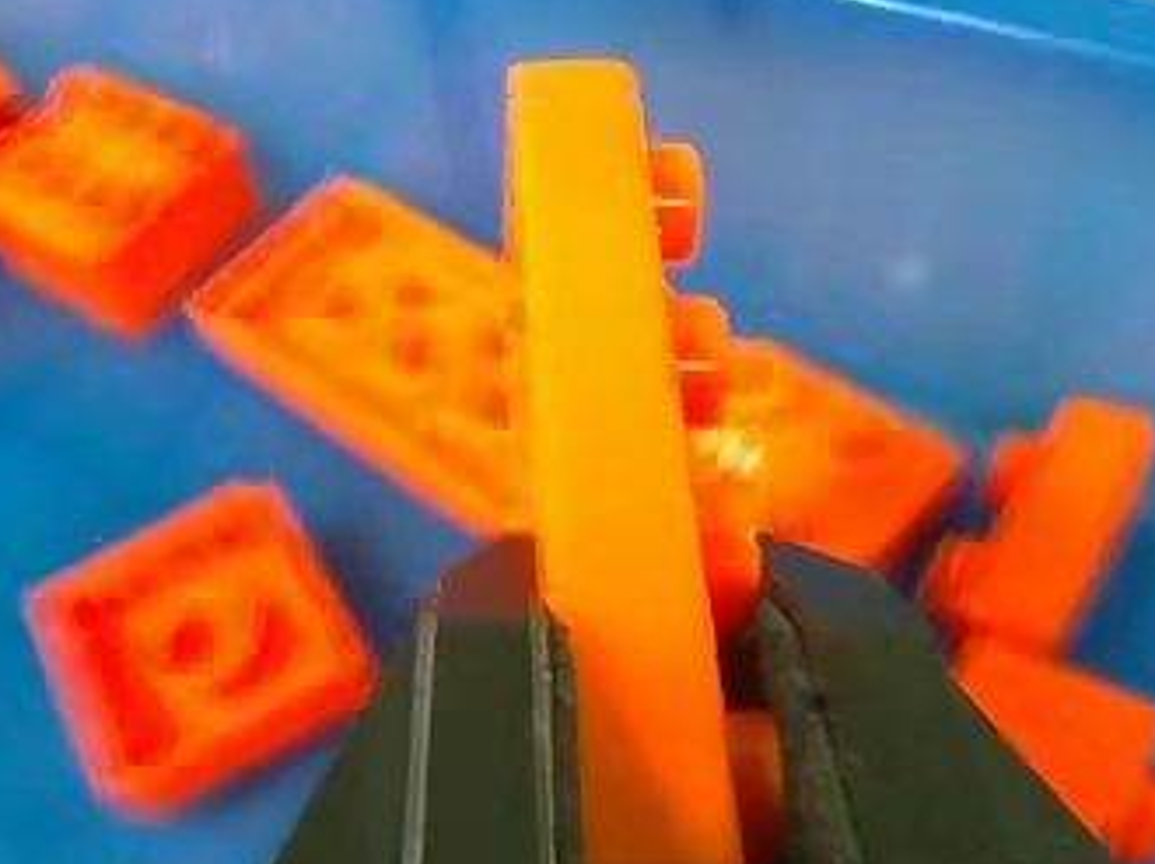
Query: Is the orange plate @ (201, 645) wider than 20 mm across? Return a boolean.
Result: True
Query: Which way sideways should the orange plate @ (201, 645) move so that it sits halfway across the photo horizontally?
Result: Right.
